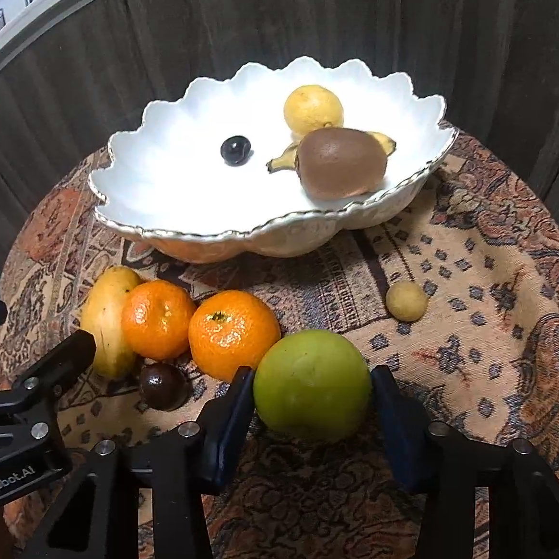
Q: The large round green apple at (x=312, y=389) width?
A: 1.7in
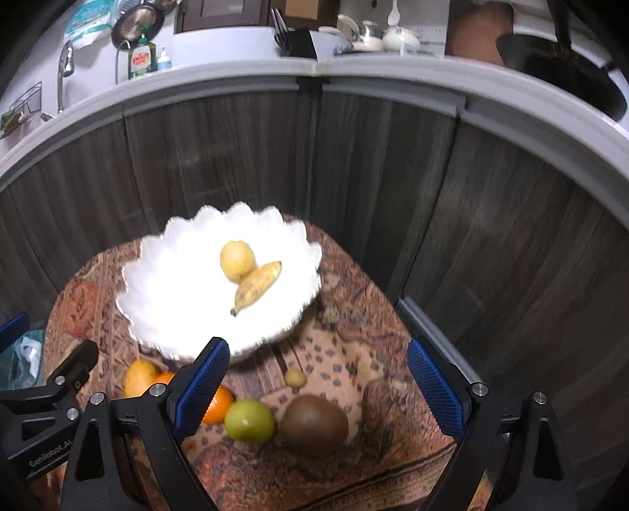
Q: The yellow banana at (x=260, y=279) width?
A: 1.3in
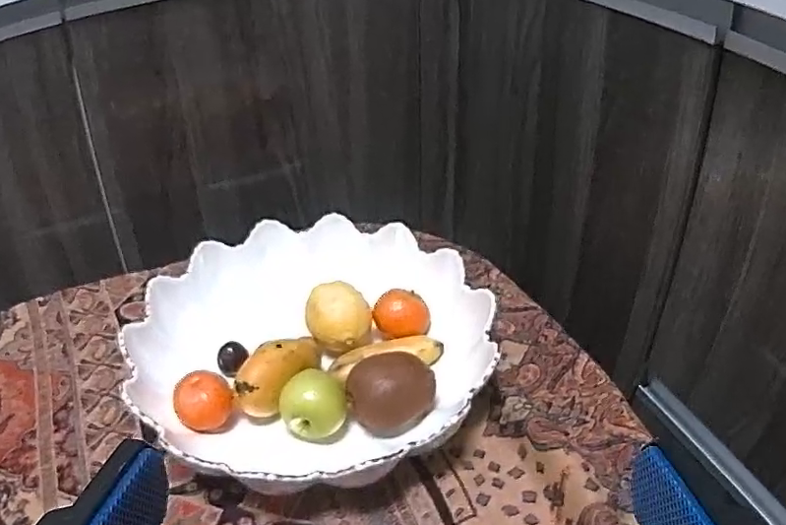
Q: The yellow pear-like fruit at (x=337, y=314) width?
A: 2.1in
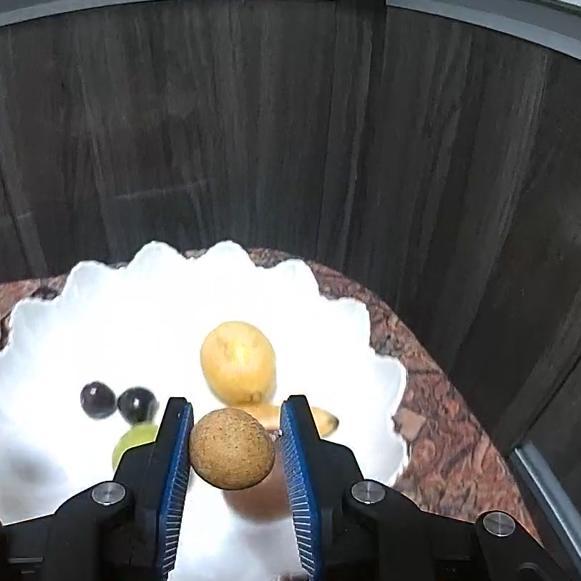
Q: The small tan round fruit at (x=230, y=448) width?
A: 0.9in
